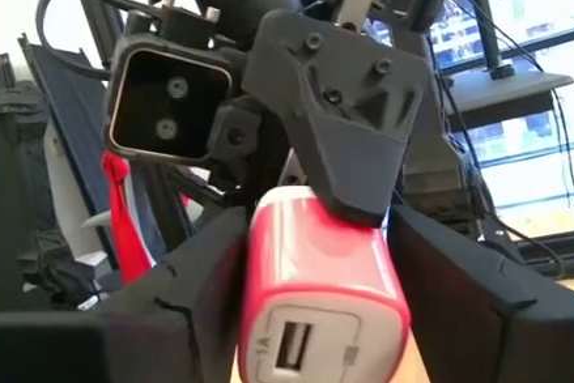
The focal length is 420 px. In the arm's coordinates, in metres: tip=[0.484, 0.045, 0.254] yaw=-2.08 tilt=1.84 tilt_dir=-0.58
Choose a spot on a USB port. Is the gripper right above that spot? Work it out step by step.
USB port: at (298, 345)
Where the gripper would land: (326, 220)
Error right in the image ≈ -0.012 m
Error up in the image ≈ -0.036 m
Image right, in the arm's axes = (cos(yaw), sin(yaw)) = (cos(-2.08), sin(-2.08)) = (-0.487, -0.873)
Image up, in the arm's axes = (-sin(yaw), cos(yaw)) = (0.873, -0.487)
Move = error right · image right + error up · image up = -0.012 · (-0.487, -0.873) + (-0.036) · (0.873, -0.487) = (-0.026, 0.028) m
Goal = tip + move = (0.484, 0.045) + (-0.026, 0.028) = (0.458, 0.073) m
Distance to move = √((-0.026)² + 0.028²) = 0.038 m
Lined up (within 0.02 m)? 0.038 ≥ 0.02, so no
